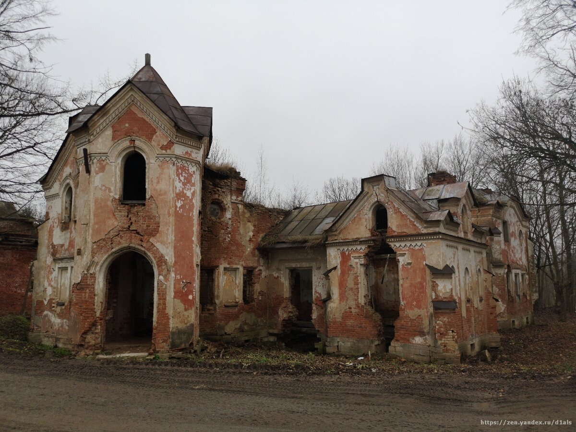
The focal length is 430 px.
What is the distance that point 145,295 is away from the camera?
52.3 feet

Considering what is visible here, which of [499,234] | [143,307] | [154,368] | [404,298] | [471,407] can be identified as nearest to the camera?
[471,407]

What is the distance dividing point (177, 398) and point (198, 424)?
1478mm

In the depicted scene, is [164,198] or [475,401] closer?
[475,401]

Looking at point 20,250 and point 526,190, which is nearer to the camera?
point 526,190

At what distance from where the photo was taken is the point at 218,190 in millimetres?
15375

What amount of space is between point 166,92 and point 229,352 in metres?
8.47

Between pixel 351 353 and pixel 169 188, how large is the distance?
7.32 metres

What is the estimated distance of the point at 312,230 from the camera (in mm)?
16016

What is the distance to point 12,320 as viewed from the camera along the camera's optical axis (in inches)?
572

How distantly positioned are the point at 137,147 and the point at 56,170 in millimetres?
4189

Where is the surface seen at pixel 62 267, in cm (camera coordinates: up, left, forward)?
(-158, 696, 1323)

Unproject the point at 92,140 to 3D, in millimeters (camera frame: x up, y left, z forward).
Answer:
(2190, 5667, 12414)

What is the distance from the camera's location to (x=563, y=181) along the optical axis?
973cm

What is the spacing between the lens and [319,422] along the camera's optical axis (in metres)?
6.59

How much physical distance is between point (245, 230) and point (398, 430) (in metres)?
10.8

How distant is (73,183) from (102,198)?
2.17 m

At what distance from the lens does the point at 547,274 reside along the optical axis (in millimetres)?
28156

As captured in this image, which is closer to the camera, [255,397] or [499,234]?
[255,397]

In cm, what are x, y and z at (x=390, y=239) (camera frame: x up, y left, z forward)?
(-69, -297, 1247)

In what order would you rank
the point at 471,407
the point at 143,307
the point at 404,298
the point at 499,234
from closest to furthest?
1. the point at 471,407
2. the point at 404,298
3. the point at 143,307
4. the point at 499,234

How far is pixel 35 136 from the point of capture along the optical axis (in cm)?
1484

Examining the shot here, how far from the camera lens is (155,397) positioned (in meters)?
7.84
